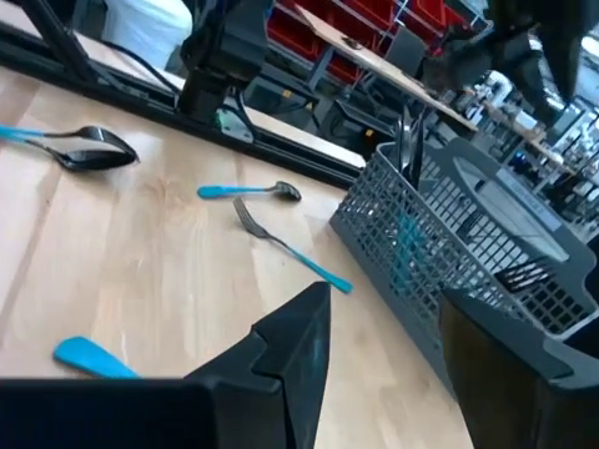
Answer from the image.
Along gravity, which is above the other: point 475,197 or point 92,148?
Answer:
point 475,197
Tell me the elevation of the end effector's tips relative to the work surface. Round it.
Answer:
around 9 inches
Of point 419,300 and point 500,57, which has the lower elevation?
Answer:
point 419,300
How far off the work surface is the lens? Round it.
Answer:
around 11 inches
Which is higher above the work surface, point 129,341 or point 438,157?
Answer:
point 438,157
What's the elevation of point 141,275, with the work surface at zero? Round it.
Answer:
around 0 inches
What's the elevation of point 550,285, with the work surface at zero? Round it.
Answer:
around 6 inches
